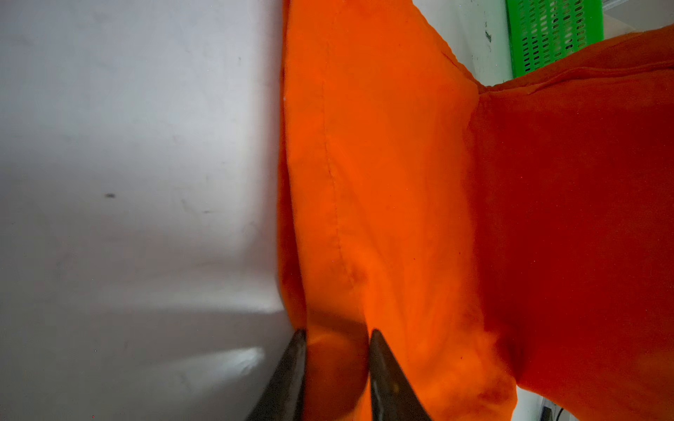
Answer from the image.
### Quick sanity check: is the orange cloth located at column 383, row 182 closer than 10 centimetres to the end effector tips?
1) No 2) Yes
2) Yes

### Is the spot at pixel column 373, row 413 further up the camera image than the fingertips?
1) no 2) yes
1) no

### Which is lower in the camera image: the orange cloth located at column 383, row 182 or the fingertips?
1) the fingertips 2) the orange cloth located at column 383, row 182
1) the fingertips

